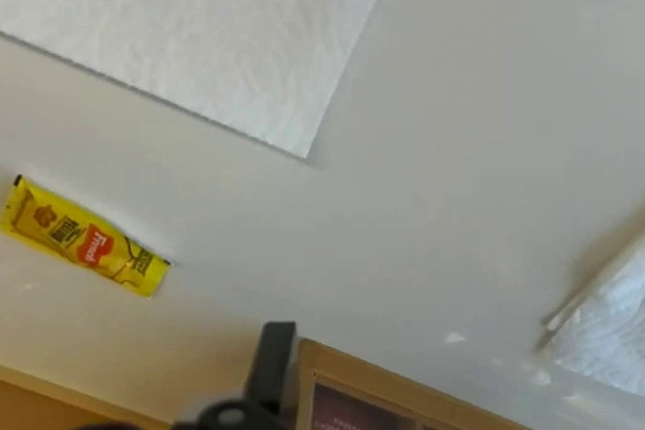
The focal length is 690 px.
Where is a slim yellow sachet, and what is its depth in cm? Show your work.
Location: (51, 222)
Endpoints: (7, 201), (161, 279)
Span in the image = sqrt((161 - 7)^2 + (279 - 201)^2) = 173 px
Actual span ≈ 7.8 cm
Distance from the camera = focal length * actual span / span in the image = 690 * 7.8 / 173 = 31.1 cm
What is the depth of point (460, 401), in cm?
39.7
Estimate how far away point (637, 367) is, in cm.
37.9
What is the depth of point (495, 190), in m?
0.318
